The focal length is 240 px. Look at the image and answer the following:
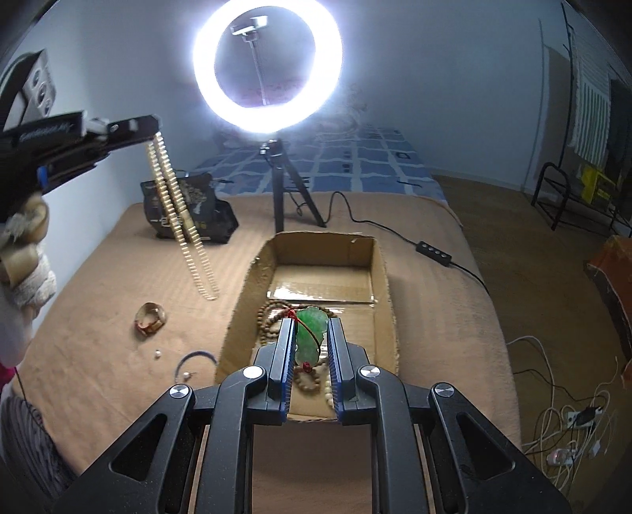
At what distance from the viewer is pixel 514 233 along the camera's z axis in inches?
38.31

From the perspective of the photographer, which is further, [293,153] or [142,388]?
[293,153]

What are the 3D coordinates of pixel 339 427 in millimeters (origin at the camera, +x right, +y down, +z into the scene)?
(30, 175, 216)

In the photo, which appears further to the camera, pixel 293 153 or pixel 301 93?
pixel 293 153

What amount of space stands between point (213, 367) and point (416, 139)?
1675mm

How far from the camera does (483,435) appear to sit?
42 millimetres

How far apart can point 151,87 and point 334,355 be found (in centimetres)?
106.1

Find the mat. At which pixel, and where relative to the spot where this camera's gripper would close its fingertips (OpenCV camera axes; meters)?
(119, 301), offset (-0.383, 0.040, 0.240)

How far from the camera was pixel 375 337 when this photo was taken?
293mm

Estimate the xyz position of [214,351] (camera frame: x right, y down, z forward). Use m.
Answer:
(-0.130, 0.119, 0.294)

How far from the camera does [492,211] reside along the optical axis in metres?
1.136

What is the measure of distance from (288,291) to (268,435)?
0.204 metres

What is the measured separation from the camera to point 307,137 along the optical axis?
1.056m

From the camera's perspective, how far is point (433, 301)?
0.329 meters

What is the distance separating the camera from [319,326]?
12.1 centimetres

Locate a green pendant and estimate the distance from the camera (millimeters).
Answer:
(313,325), 121 millimeters

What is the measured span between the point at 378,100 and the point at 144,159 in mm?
1342

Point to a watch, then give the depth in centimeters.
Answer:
[150,318], 33.9 centimeters

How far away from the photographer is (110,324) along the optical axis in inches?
12.90

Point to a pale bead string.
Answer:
[180, 216]

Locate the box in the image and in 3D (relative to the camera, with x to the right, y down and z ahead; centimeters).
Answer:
(385,285), at (9.1, 2.7, 28.7)

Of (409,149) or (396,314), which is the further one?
(409,149)
